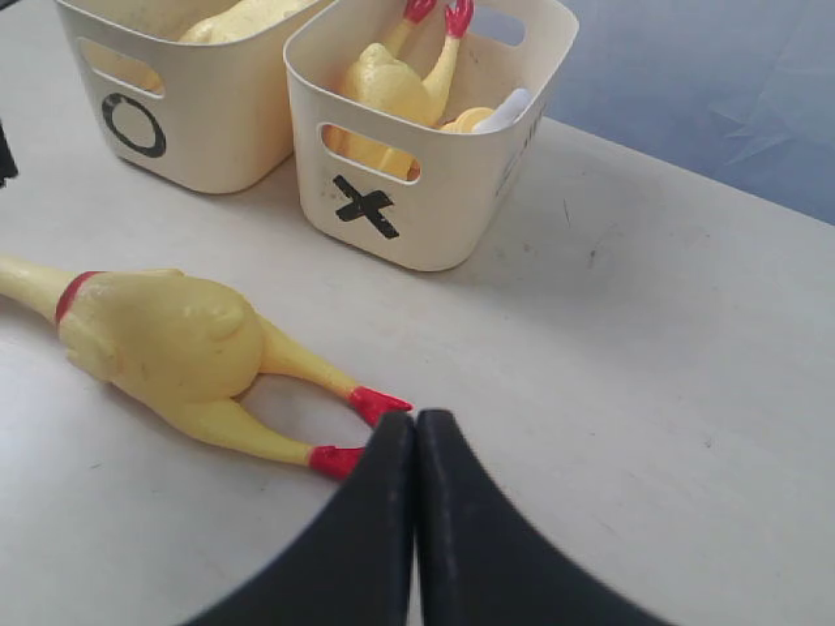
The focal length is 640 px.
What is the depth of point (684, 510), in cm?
41.0
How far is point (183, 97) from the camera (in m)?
0.480
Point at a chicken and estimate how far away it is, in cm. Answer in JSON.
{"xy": [178, 339], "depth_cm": 37.2}
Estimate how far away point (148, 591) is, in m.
0.343
